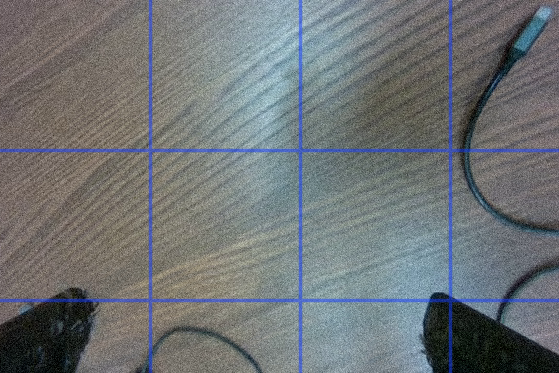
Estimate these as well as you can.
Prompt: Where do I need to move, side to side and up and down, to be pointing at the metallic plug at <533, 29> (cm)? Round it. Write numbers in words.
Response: Right sixteen centimetres / up seven centimetres.

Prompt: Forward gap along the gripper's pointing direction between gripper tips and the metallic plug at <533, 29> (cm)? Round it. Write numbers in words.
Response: Fifteen centimetres.

